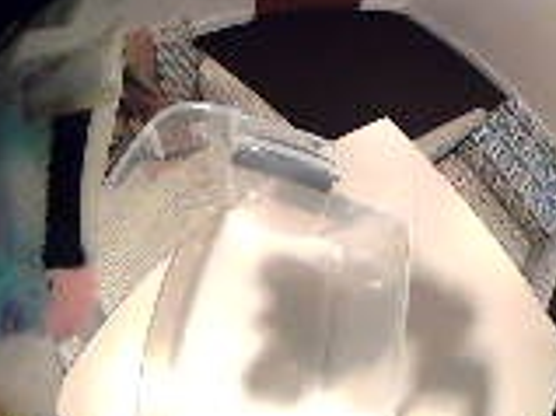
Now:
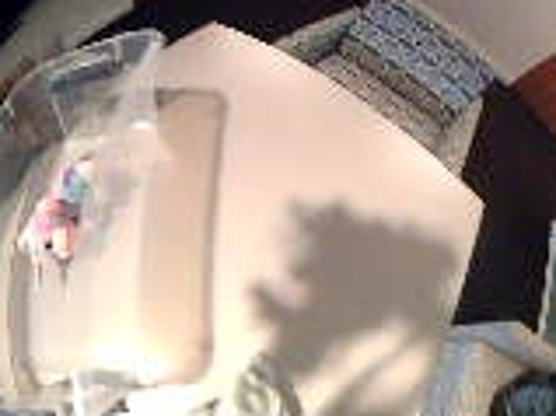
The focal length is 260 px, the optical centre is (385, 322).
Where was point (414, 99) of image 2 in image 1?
[515, 215]
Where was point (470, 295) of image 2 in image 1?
hidden
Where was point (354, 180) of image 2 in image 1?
[493, 340]
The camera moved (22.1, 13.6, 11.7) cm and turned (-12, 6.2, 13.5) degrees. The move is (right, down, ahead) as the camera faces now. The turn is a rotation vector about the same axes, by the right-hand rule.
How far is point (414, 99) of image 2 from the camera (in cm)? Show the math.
In image 1: (515, 215)
Lens distortion: too large to triangulate
Estimated depth ≈ 99.9 cm
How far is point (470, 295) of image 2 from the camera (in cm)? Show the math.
In image 1: hidden, so can't triangulate
Estimated depth ≈ 165.2 cm
